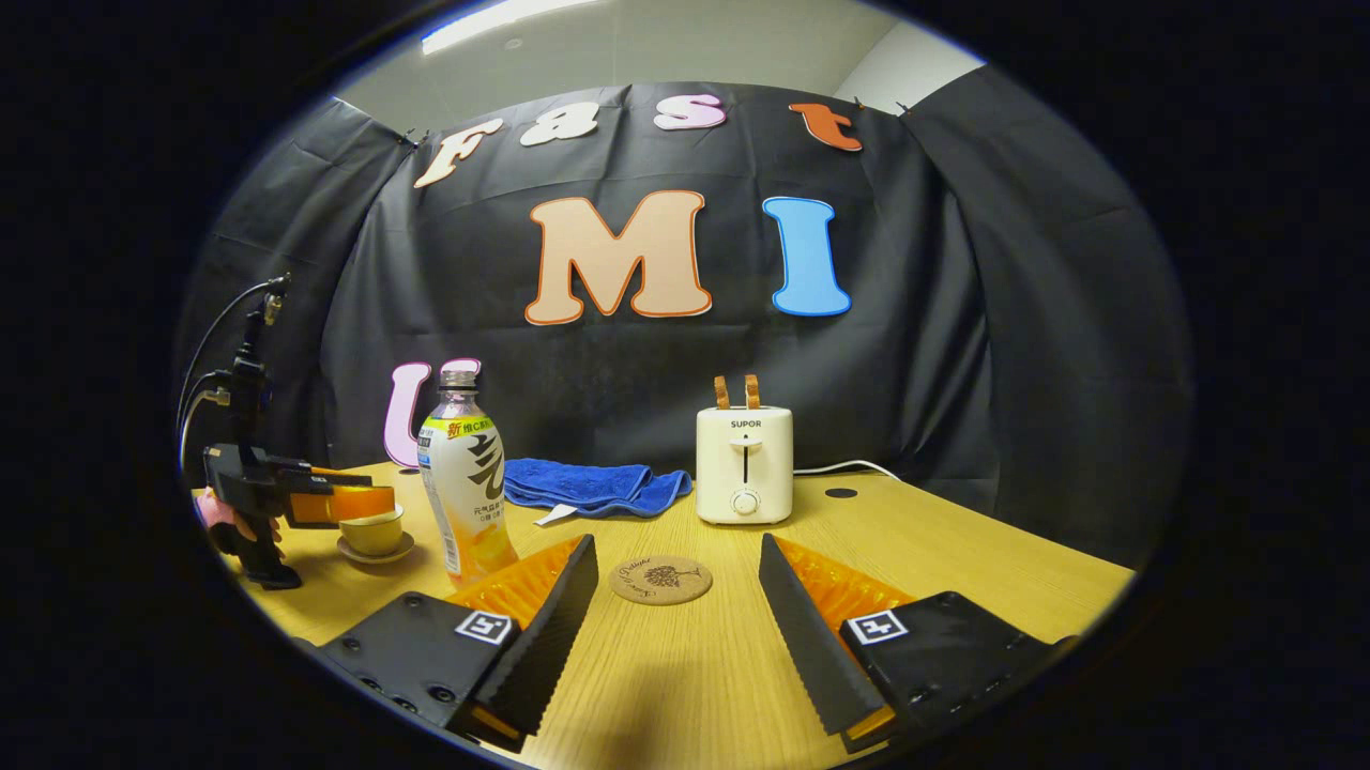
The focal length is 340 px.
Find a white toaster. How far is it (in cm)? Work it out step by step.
Location: (744, 436)
Endpoints: (696, 465), (792, 465)
Apparent size = 792 − 696 = 96 px
Real size ≈ 13.2 cm
Distance from the camera = focal length × real size ÷ apparent size = 340 × 13.2 ÷ 96 = 46.8 cm
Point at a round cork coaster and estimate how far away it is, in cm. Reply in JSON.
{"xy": [654, 579], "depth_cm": 30.3}
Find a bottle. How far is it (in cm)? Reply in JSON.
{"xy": [458, 436], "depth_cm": 20.0}
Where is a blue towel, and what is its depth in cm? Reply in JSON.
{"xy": [544, 484], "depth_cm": 58.8}
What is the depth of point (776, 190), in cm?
69.5
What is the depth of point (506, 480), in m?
0.588
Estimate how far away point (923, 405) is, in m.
0.653
